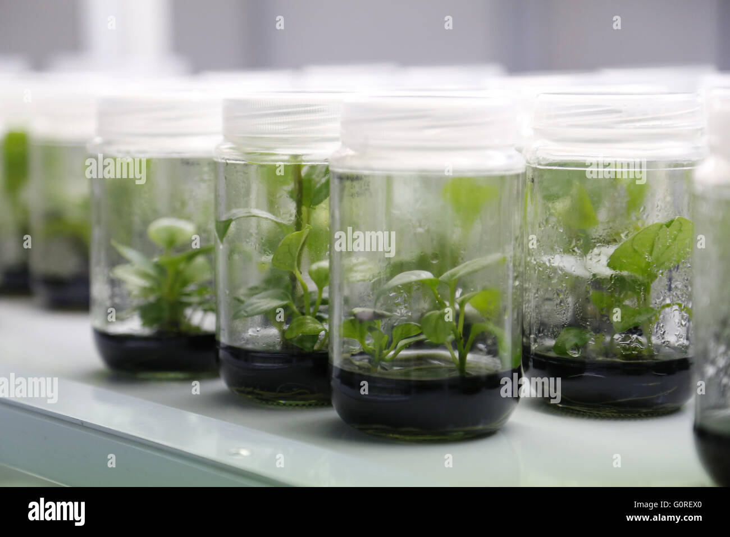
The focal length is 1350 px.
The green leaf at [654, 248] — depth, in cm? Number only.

49.8

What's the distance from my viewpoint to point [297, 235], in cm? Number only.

52.4

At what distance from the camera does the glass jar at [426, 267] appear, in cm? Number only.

48.2

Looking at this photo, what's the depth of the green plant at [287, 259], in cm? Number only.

52.3

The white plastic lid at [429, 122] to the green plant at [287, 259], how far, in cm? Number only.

8.8

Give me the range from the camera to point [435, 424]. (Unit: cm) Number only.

48.1

